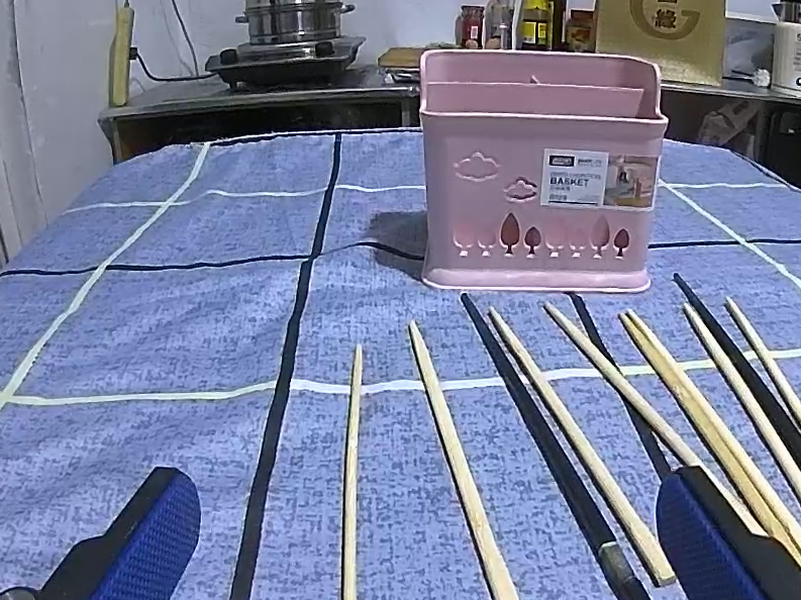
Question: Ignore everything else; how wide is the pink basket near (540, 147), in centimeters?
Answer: 13.8

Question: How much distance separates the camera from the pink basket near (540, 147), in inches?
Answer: 13.6

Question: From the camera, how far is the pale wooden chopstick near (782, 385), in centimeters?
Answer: 27.7

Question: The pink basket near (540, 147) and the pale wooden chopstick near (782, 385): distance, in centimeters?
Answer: 18.6

